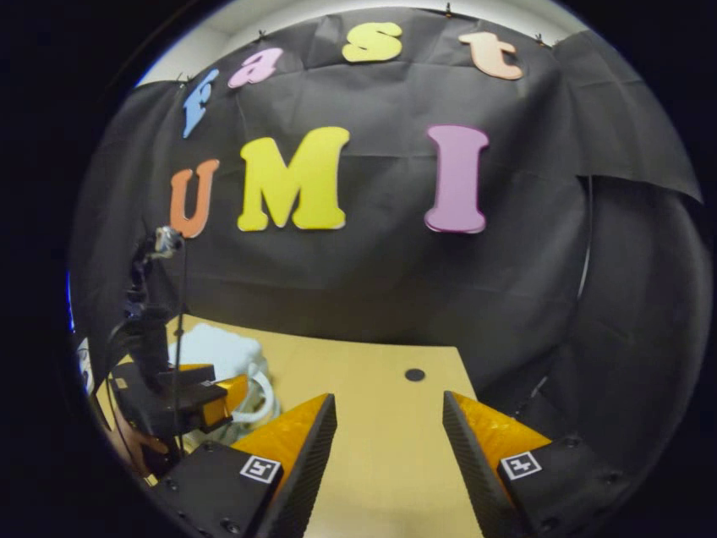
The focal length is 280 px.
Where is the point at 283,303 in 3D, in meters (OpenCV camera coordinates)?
(-0.239, 0.116, 0.856)

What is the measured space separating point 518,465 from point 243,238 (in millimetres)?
892

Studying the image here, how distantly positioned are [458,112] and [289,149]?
51.9 centimetres

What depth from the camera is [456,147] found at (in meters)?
0.69

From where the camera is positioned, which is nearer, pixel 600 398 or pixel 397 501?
pixel 397 501

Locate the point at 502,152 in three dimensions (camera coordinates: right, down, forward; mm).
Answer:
(409, -412, 682)

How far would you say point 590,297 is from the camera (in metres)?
0.70

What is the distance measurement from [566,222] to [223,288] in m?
1.17

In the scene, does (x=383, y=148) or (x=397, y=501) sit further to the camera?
(x=383, y=148)

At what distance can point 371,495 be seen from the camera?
307 millimetres

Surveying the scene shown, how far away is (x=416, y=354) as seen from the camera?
2.545 feet

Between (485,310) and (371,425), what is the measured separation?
0.52 metres

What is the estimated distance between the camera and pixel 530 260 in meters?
0.74

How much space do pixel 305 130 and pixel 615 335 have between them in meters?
1.21

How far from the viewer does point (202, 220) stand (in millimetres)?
860

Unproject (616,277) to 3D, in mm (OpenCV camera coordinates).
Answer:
(808, -12, 595)

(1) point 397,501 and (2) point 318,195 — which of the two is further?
(2) point 318,195

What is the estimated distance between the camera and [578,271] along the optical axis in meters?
0.74

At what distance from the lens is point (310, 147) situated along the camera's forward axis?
752mm

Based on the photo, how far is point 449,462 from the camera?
0.38 meters

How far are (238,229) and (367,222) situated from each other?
406mm
